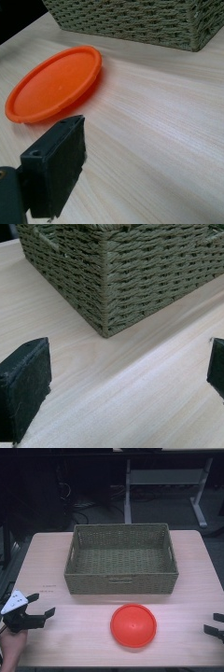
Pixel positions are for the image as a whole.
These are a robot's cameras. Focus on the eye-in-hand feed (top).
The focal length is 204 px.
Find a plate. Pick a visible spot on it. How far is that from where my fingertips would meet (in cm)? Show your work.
Where the fingertips would meet: pixel (154, 123), depth: about 11.2 cm
Plate: pixel (56, 81), depth: about 29.7 cm
Forward = object depth - fingertip depth = 29.7 - 11.2 = 18.5 cm
Right of the fingertips: about -13.0 cm
Down from the fingertips: about -5.1 cm
Straight-line distance = sqrt(forward^2 + right^2 + down^2) = sqrt(18.5^2 + (-13.0)^2 + (-5.1)^2) = 23.2 cm
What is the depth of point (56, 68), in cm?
31.8
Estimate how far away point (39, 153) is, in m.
0.07
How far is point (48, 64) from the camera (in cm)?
33.0
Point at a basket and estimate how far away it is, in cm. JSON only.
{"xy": [146, 21], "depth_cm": 25.7}
